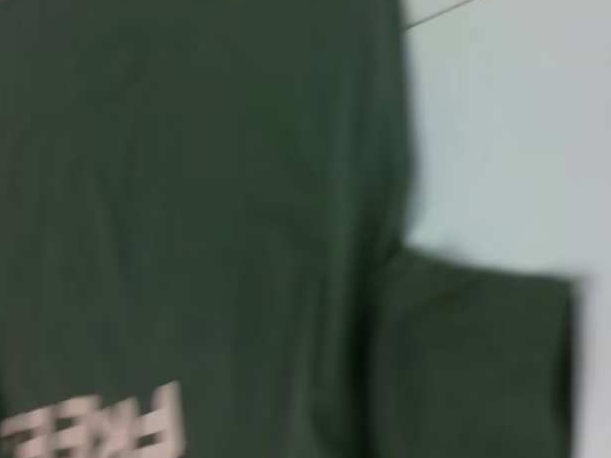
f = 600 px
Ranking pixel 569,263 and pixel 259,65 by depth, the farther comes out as pixel 259,65.
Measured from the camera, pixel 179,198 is 0.433 m away.
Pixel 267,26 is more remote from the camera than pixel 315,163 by 0.064 m.
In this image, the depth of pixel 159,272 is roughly 0.420 m.
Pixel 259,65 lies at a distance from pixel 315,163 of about 0.102 m.
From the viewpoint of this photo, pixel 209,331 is 0.378 m away.
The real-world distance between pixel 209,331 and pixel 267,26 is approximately 0.221 m.
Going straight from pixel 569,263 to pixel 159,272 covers 0.264 m.
